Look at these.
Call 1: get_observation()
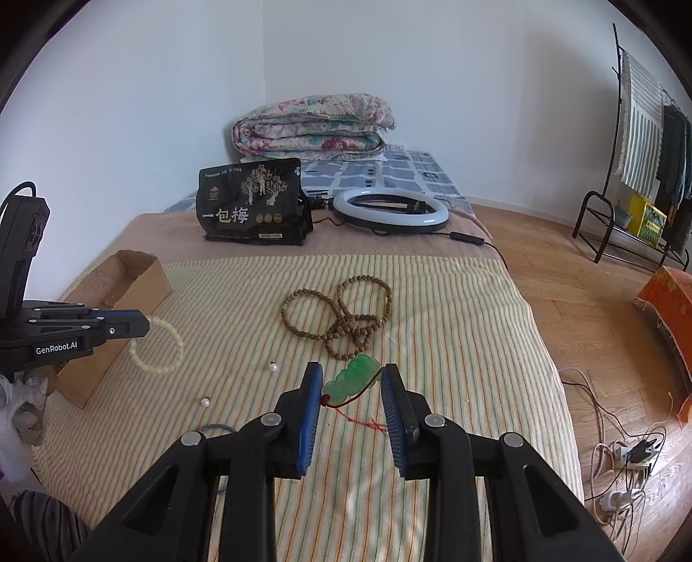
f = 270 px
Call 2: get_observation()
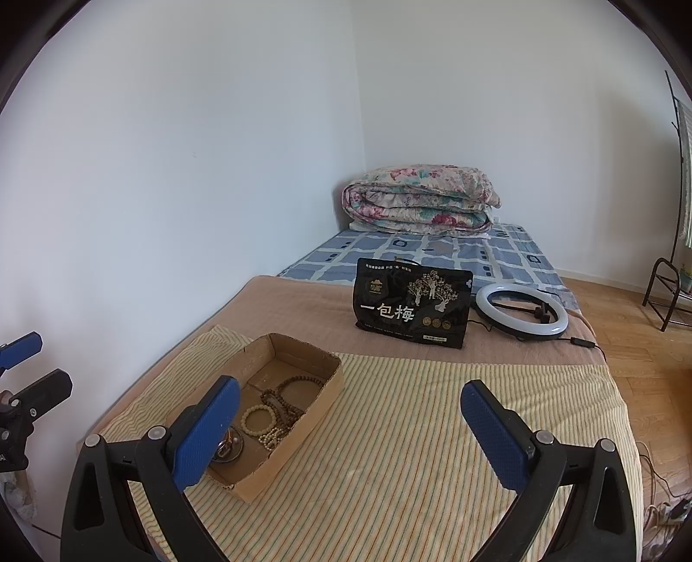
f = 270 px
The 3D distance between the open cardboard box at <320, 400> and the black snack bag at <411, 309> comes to 25.6 centimetres.
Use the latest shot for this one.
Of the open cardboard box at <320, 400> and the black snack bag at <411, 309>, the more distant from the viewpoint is the black snack bag.
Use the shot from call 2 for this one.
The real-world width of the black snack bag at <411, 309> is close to 15.1 centimetres.
